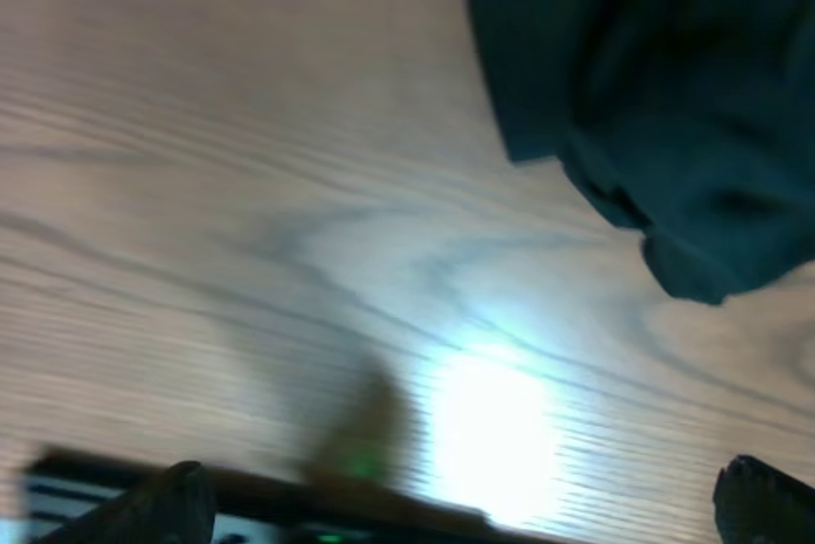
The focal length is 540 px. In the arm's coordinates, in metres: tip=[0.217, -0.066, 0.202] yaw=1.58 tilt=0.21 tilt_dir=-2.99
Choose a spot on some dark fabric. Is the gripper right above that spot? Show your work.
Dark fabric: at (753, 124)
Where the gripper would land: (475, 265)
Gap right in the image ≈ 0.109 m
Gap up in the image ≈ 0.073 m
Image right, in the arm's axes = (cos(yaw), sin(yaw)) = (cos(1.58), sin(1.58)) = (-0.009, 1.000)
Image up, in the arm's axes = (-sin(yaw), cos(yaw)) = (-1.000, -0.009)
Move = gap right * image right + gap up * image up = 0.109 * (-0.009, 1.000) + 0.073 * (-1.000, -0.009) = (-0.074, 0.108) m
New position = tip + move = (0.217, -0.066) + (-0.074, 0.108) = (0.143, 0.042) m
Distance to move = sqrt((-0.074)^2 + 0.108^2) = 0.131 m
Lined up (within 0.02 m)? 0.131 >= 0.02, so no
